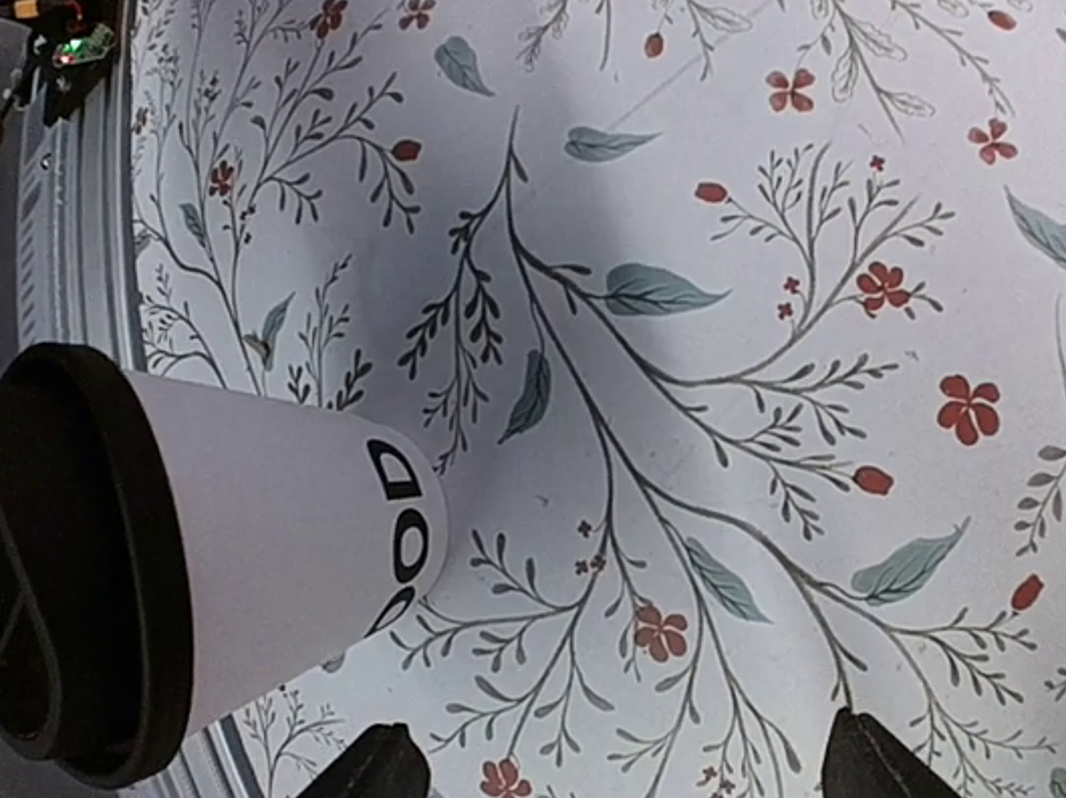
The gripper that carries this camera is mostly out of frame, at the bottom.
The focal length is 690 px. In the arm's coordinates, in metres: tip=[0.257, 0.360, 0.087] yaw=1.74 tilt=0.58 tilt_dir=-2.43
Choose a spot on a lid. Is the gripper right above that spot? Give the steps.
Lid: at (75, 591)
Spot straight below the gripper: (715, 625)
Error right in the image: about -0.073 m
Error up in the image: about 0.026 m
Image right, in the arm's axes = (cos(yaw), sin(yaw)) = (cos(1.74), sin(1.74)) = (-0.168, 0.986)
Image up, in the arm's axes = (-sin(yaw), cos(yaw)) = (-0.986, -0.168)
Move = error right * image right + error up * image up = -0.073 * (-0.168, 0.986) + 0.026 * (-0.986, -0.168) = (-0.013, -0.076) m
Target = tip + move = (0.257, 0.360) + (-0.013, -0.076) = (0.244, 0.284) m
Length of the move = sqrt((-0.013)^2 + (-0.076)^2) = 0.077 m
Lined up (within 0.02 m)? 0.077 >= 0.02, so no
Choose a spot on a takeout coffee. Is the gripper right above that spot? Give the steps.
Takeout coffee: at (178, 543)
Spot straight below the gripper: (715, 625)
Error right in the image: about -0.068 m
Error up in the image: about 0.032 m
Image right, in the arm's axes = (cos(yaw), sin(yaw)) = (cos(1.74), sin(1.74)) = (-0.168, 0.986)
Image up, in the arm's axes = (-sin(yaw), cos(yaw)) = (-0.986, -0.168)
Move = error right * image right + error up * image up = -0.068 * (-0.168, 0.986) + 0.032 * (-0.986, -0.168) = (-0.020, -0.072) m
Target = tip + move = (0.257, 0.360) + (-0.020, -0.072) = (0.237, 0.288) m
Length of the move = sqrt((-0.020)^2 + (-0.072)^2) = 0.075 m
Lined up (within 0.02 m)? 0.075 >= 0.02, so no
